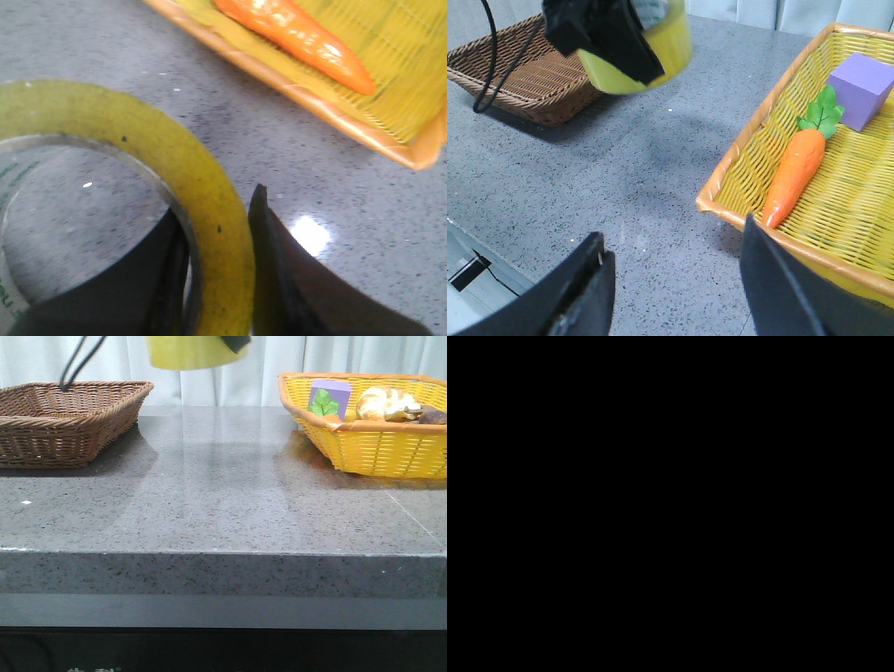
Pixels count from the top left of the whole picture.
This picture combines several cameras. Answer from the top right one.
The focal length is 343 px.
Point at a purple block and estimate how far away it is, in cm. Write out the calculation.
Position in the image: (859, 82)
Endpoints: (831, 74), (883, 104)
Size in the image = √((883 − 831)² + (104 − 74)²) = 60 px
Physical size ≈ 7.5 cm
Distance from the camera = focal length × physical size / size in the image = 343 × 7.5 / 60 = 42.9 cm
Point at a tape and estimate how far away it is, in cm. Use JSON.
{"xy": [664, 52], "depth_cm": 29.6}
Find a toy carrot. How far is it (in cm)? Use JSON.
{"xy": [795, 169], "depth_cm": 34.7}
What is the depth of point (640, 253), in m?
0.327
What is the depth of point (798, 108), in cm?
43.2
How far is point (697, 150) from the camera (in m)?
0.434
